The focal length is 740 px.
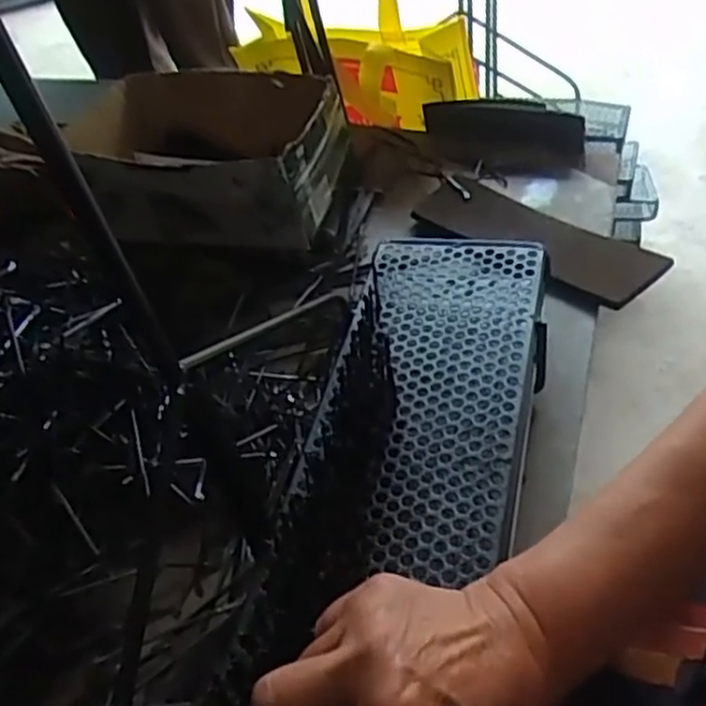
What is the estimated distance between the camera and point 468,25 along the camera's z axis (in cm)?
131.6

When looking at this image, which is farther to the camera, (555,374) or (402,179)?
(402,179)

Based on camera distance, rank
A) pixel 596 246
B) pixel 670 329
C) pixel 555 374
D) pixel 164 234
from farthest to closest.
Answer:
pixel 670 329, pixel 164 234, pixel 596 246, pixel 555 374

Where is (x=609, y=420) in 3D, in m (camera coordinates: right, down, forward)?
(0.420, 0.111, 1.213)

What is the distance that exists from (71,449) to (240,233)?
30.4 centimetres

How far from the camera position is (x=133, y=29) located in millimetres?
1316

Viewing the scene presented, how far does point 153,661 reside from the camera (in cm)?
50.4

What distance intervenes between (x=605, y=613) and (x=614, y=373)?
38.65 inches

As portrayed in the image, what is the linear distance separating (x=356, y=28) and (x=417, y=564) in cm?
67.4

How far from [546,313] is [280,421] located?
0.27 m

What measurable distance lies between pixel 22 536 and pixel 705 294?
1.26 metres

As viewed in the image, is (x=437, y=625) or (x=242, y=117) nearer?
(x=437, y=625)

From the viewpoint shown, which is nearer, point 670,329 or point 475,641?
point 475,641

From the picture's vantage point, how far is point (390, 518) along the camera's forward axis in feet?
1.53

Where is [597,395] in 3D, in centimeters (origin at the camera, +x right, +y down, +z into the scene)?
(40.5, 7.0, 122.3)

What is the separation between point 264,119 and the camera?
0.86 meters

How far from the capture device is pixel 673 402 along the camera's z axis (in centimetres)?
120.2

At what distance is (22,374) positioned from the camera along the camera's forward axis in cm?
61.6

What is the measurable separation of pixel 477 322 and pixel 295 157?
0.27m

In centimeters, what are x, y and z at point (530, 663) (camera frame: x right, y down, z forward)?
(7.3, 12.8, 30.4)

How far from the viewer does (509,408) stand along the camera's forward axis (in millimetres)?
508

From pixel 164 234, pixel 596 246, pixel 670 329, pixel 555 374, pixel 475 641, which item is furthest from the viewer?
pixel 670 329

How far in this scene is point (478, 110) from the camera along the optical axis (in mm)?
867
